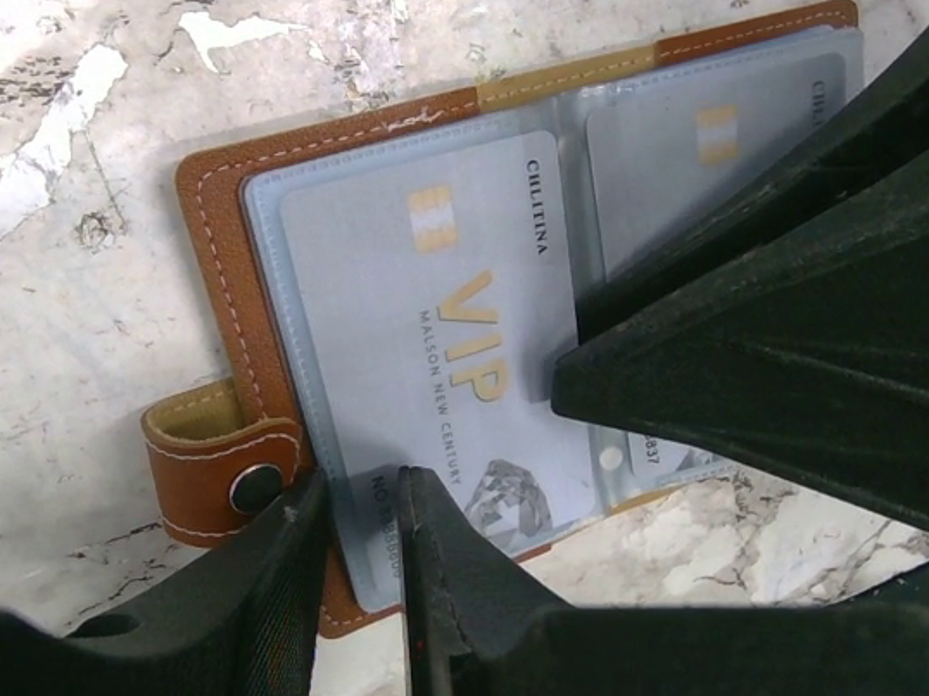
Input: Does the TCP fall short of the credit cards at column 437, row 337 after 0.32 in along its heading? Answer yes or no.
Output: Yes.
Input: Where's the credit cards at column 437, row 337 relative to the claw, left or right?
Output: Right, no doubt.
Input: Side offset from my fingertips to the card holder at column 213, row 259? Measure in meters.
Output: For the card holder at column 213, row 259: 0.025 m left.
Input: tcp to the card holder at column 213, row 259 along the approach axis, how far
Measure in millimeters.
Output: 18 mm forward.
